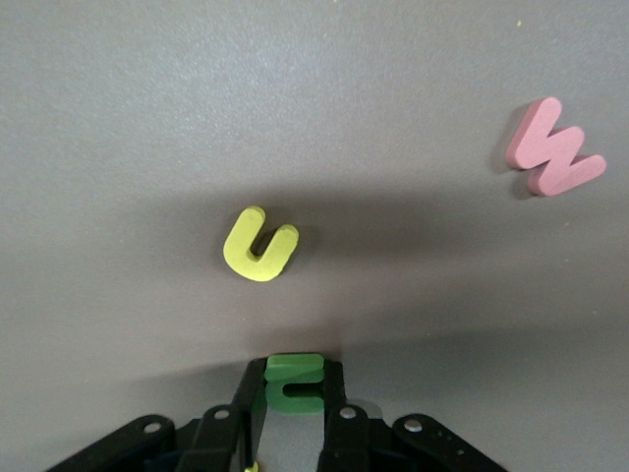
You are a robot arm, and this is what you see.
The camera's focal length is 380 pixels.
<question>Check whether the distance from the camera to the spot at pixel <99, 45> exceeds 5 cm.
A) No
B) Yes</question>
<answer>B)</answer>
<question>Check whether the distance from the camera to the spot at pixel <185, 43> is below 32 cm.
A) Yes
B) No</question>
<answer>A)</answer>
<question>Need depth of the spot at pixel <601, 431> from the camera.
A) 17.1 cm
B) 11.0 cm</question>
<answer>A)</answer>
<question>What is the direct line distance between the spot at pixel <283, 284> and the spot at pixel <601, 431>?
A) 16.0 cm
B) 24.5 cm</question>
<answer>A)</answer>
